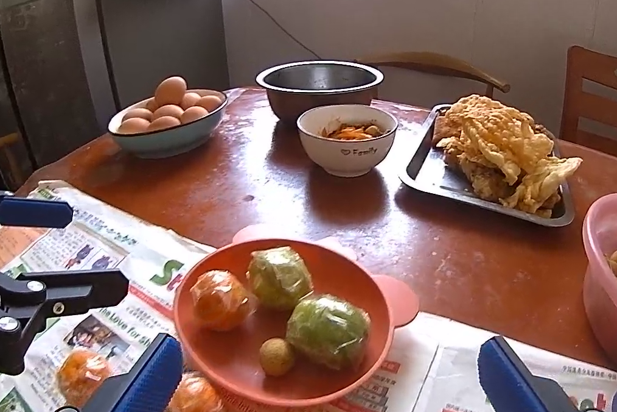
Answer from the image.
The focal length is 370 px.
> Would turning the camera left swing it away from or toward the egg bowl at x=159, y=144? Answer in JSON.
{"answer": "toward"}
> Pushed sideways the short way to the frame's border, which border does the egg bowl at x=159, y=144 hit, right or left? Answer in JSON.
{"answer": "left"}
